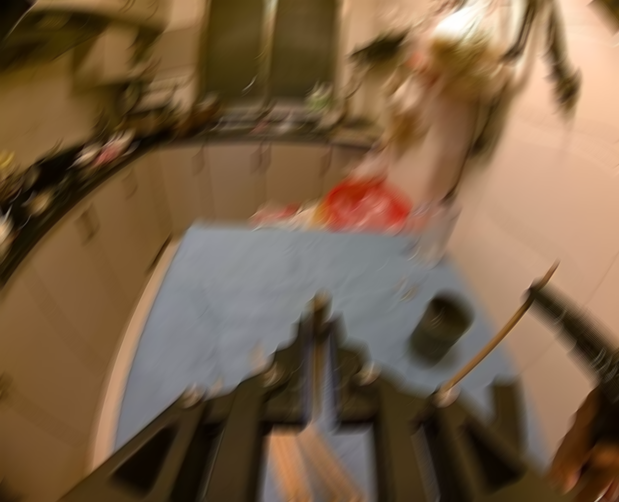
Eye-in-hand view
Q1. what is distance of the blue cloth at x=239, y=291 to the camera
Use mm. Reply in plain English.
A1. The blue cloth at x=239, y=291 has a depth from the camera of 466 millimeters.

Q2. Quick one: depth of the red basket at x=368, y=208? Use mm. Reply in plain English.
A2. The image puts the red basket at x=368, y=208 at a depth of 867 millimeters.

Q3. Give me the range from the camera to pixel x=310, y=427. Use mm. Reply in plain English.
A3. Seen from the camera, pixel x=310, y=427 lies at a depth of 277 millimeters.

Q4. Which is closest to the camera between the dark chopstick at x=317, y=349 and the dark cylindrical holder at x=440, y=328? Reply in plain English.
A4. Of the dark chopstick at x=317, y=349 and the dark cylindrical holder at x=440, y=328, the camera is closer to the dark chopstick.

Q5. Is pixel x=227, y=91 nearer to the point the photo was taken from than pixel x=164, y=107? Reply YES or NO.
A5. NO

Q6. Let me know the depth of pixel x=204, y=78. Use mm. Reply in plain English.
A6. Relative to the camera, pixel x=204, y=78 sits at a depth of 1555 millimeters.

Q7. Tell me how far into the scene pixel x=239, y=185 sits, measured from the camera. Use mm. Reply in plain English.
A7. Relative to the camera, pixel x=239, y=185 sits at a depth of 1518 millimeters.

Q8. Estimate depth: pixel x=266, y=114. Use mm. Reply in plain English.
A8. The scene depth at pixel x=266, y=114 is 1610 millimeters.

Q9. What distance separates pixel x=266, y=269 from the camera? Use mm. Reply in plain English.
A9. The estimated depth of pixel x=266, y=269 from the camera is 521 millimeters.

